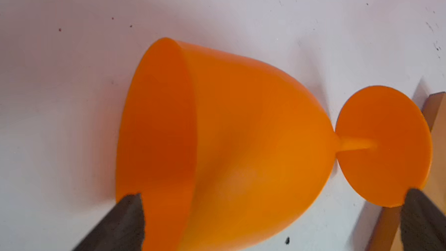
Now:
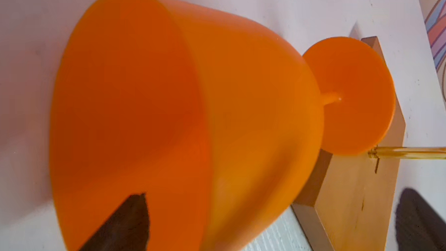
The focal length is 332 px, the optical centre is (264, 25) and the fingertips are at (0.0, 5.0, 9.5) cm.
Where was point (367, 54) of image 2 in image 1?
[402, 101]
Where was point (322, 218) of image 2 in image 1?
out of view
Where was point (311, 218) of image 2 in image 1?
out of view
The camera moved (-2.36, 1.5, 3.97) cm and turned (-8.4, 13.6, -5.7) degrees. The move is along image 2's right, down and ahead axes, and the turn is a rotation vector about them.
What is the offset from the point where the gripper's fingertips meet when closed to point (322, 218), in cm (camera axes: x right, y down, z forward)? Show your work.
In image 1: out of view, so can't triangulate
Estimated depth ~ 22.6 cm
Right of the camera ~ 4.0 cm
Down from the camera ~ 12.3 cm
From the fingertips = (right, down, depth) - fingertips = (4.0, 12.3, 22.6) - (0.0, 5.0, 9.5) = (4.0, 7.3, 13.1) cm
If I closed now, would that point be between the fingertips? no
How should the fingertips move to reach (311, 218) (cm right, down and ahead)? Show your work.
In image 1: out of view, so can't triangulate
Estimated depth ~ 22.6 cm
Right of the camera ~ 3.2 cm
Down from the camera ~ 12.3 cm
From the fingertips = (right, down, depth) - fingertips = (3.2, 12.3, 22.6) - (0.0, 5.0, 9.5) = (3.2, 7.3, 13.1) cm
If I closed now, would that point be between the fingertips? no
